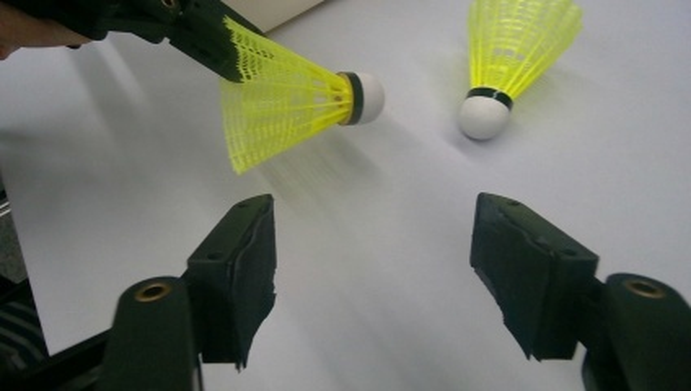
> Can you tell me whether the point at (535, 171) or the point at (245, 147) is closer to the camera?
the point at (245, 147)
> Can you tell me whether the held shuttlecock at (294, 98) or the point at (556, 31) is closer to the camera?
the held shuttlecock at (294, 98)
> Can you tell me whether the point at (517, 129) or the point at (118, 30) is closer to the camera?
the point at (118, 30)
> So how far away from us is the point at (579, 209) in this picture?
around 18.3 cm
